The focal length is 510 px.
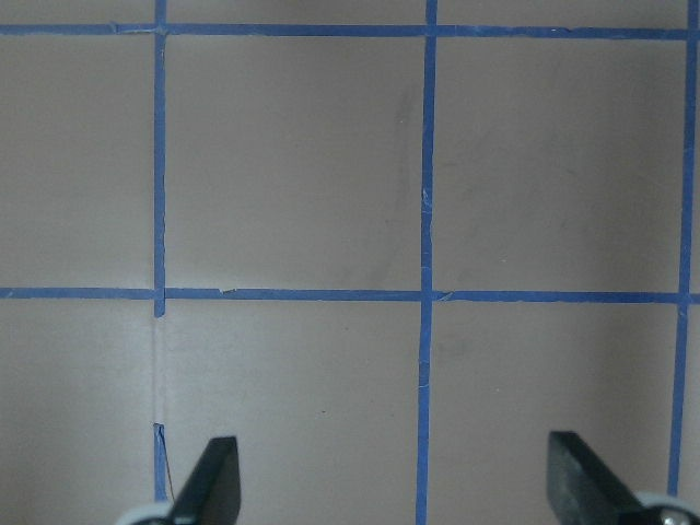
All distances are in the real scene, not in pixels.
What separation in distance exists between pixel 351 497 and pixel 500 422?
6.20 inches

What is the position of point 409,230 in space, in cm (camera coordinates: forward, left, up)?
(46.6, -4.9, 2.7)

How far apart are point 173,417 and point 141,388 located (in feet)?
0.130

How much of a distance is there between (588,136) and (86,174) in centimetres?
46.1

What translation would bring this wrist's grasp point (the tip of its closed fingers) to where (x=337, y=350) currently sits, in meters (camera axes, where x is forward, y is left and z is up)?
(0.312, 0.029, -0.025)

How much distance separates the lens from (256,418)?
1.556ft

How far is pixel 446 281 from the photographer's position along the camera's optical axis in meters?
0.469

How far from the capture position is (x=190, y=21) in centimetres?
45.6

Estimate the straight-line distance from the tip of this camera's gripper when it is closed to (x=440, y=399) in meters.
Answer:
0.330

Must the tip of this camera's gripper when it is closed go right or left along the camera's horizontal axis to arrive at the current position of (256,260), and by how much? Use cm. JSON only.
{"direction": "left", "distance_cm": 10.3}

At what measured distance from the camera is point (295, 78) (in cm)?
45.9

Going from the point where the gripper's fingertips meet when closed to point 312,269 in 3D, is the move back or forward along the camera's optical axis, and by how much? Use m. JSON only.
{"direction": "forward", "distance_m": 0.308}

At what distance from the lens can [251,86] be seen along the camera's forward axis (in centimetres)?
45.9

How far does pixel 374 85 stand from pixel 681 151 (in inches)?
11.38

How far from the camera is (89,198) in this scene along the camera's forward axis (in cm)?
46.3

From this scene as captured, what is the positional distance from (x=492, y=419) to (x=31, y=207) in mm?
472

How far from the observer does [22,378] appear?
1.545ft

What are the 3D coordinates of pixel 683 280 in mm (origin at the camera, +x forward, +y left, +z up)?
(469, -304, -20)

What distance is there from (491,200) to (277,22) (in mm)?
253

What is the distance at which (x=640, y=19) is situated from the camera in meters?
0.456

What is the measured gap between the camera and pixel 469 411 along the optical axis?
47.5 centimetres

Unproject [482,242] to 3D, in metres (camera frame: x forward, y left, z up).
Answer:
(0.467, -0.117, 0.016)
